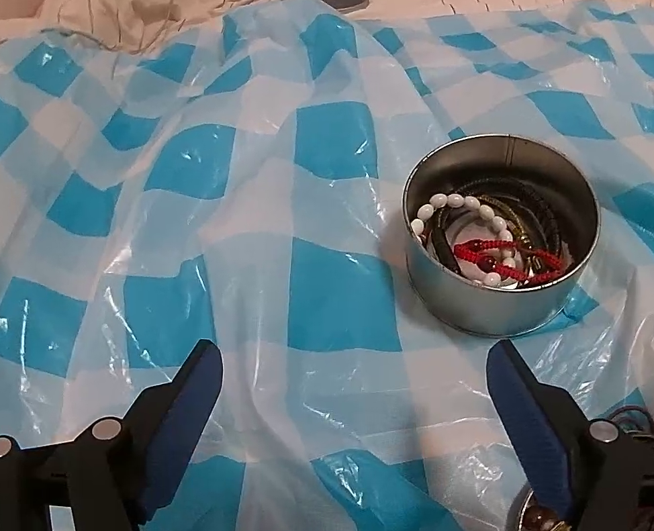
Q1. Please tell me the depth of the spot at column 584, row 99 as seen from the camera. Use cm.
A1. 25.7 cm from the camera.

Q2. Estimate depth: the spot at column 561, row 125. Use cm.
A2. Estimated at 23.5 cm.

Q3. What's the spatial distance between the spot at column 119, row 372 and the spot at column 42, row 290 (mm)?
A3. ~83 mm

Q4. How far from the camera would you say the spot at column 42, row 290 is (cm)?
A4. Its depth is about 21.6 cm.

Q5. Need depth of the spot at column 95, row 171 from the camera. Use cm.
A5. Depth: 30.4 cm.

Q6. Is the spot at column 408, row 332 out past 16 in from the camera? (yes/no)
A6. no

